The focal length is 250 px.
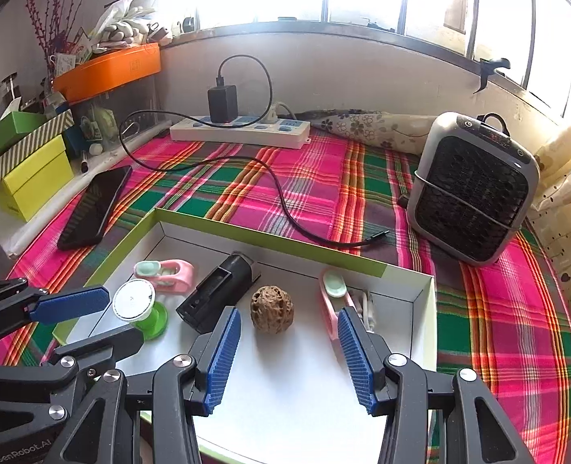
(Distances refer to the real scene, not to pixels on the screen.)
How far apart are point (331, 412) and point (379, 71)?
19.24 inches

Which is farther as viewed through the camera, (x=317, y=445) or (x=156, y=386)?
(x=317, y=445)

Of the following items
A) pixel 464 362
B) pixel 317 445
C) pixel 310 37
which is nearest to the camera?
pixel 317 445

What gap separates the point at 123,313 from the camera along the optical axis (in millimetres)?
129

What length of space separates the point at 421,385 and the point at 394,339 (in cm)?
10.5

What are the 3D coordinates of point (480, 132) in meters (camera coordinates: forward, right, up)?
(0.146, 0.160, 0.086)

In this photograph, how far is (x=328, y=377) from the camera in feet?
0.449

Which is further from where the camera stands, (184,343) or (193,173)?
(193,173)

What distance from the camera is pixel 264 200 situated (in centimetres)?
27.0

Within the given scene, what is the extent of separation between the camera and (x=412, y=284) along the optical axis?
16.4 centimetres

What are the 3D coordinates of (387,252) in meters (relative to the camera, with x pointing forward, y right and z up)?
(0.218, 0.095, -0.018)

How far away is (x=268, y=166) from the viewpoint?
12.97 inches

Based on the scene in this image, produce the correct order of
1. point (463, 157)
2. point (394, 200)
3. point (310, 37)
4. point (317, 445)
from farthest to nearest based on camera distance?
point (310, 37) → point (394, 200) → point (463, 157) → point (317, 445)

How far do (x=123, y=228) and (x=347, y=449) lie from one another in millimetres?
292

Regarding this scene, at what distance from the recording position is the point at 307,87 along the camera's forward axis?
42.2 centimetres

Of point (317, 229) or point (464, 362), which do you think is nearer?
point (464, 362)

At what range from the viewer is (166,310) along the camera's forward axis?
16.5cm

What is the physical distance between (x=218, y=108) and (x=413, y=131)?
326mm

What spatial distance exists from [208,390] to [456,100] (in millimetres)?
526

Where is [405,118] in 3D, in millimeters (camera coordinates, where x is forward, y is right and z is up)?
(344, 194, 189)

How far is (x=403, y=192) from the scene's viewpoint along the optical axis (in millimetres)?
284

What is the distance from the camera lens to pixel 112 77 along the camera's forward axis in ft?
1.037

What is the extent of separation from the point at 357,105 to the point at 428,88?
0.145 m
